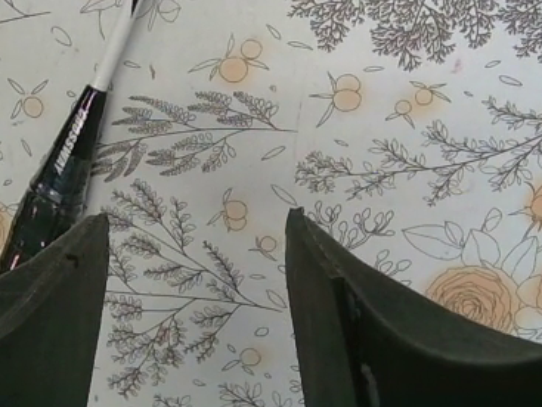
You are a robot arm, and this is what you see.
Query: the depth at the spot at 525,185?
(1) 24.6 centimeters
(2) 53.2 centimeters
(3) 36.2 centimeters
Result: 1
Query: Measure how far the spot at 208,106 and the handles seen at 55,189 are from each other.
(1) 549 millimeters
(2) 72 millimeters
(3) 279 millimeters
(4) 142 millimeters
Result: 2
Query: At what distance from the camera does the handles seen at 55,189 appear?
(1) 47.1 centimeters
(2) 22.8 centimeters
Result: 2
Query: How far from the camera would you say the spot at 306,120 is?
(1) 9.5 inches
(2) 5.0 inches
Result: 1
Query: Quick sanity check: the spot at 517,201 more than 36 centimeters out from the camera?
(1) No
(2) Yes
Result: 1
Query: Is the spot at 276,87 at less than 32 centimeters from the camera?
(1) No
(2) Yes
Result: 2
